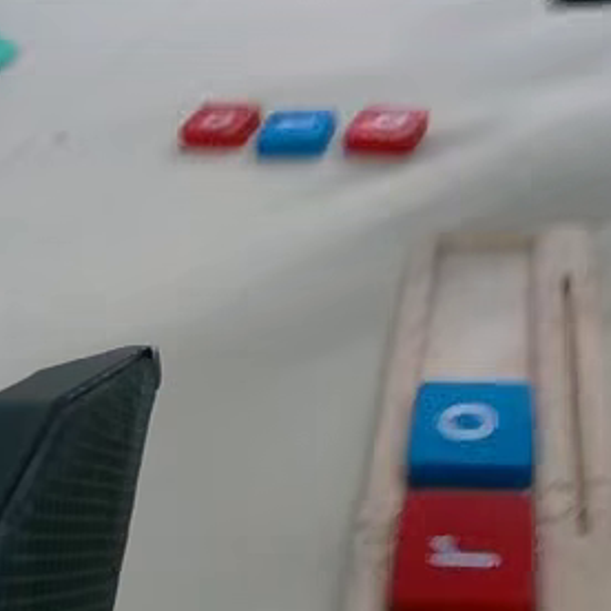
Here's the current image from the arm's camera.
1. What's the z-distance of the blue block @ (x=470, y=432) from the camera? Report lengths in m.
~0.211 m.
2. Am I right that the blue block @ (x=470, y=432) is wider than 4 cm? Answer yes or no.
No.
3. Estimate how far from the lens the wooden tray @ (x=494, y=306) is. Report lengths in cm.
~25.9 cm.
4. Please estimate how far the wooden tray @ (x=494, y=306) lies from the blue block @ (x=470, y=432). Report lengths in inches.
~2.3 in.
